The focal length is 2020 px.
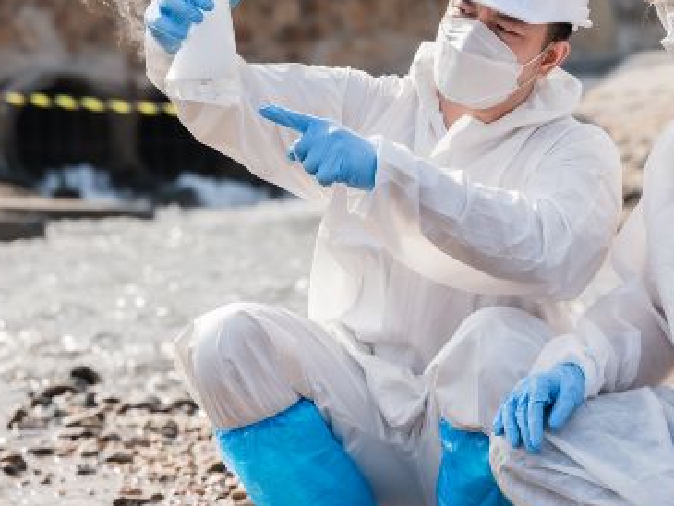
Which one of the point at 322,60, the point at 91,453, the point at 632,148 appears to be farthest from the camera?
the point at 322,60

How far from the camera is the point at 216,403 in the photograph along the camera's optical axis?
427 cm

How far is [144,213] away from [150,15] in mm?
13363

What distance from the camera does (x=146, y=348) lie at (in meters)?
9.61

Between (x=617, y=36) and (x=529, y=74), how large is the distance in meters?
20.7

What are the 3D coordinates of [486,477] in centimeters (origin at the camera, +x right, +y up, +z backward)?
(31, -46, -415)

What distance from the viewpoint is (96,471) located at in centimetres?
650

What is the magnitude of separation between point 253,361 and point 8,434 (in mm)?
3216

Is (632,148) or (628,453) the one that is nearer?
(628,453)

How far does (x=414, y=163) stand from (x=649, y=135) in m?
12.7

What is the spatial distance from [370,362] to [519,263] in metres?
0.48

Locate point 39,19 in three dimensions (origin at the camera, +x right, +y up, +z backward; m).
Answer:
(-3.52, 2.76, -24.05)

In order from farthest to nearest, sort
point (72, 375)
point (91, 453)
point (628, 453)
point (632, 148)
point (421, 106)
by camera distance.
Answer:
point (632, 148) > point (72, 375) > point (91, 453) > point (421, 106) > point (628, 453)

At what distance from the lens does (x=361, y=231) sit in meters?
4.41

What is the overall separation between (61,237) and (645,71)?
313 inches

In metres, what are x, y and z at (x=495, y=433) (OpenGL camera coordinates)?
(0.32, -0.36, -4.01)

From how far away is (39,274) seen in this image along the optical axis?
1294cm

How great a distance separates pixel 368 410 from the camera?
4.37 metres

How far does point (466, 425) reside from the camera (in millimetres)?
4132

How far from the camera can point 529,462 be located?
395 centimetres

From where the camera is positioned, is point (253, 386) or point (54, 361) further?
point (54, 361)

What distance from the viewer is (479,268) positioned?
13.5 feet

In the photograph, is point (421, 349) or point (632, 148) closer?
point (421, 349)
